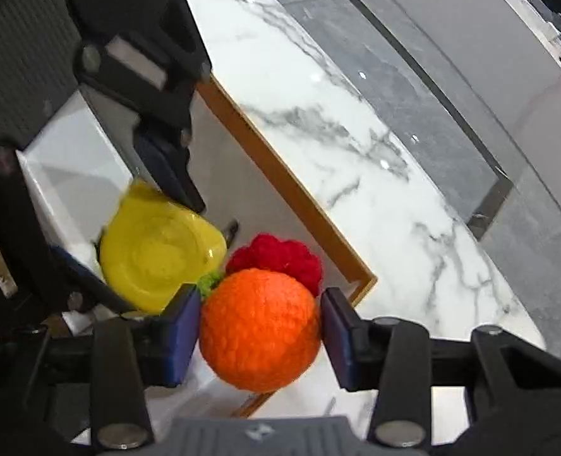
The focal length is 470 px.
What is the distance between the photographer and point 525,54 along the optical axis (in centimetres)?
126.0

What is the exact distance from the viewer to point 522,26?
1220mm

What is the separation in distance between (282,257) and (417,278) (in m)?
0.272

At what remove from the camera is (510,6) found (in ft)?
3.975

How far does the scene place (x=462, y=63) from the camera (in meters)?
1.422

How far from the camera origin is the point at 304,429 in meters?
0.060

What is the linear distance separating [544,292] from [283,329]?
51.67 inches

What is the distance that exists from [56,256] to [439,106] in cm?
131.7

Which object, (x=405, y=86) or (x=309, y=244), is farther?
(x=405, y=86)

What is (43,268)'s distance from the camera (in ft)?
0.467

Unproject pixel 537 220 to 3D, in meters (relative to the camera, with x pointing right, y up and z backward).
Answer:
(0.802, 0.009, -1.312)

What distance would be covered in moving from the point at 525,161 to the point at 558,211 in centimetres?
20.9

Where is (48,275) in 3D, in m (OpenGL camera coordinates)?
(-0.078, -0.017, -0.146)

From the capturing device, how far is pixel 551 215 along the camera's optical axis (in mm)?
1367

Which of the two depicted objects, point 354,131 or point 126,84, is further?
point 354,131

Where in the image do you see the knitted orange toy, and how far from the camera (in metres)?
[259,329], 0.120 metres

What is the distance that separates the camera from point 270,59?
409mm

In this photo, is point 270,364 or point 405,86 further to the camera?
point 405,86
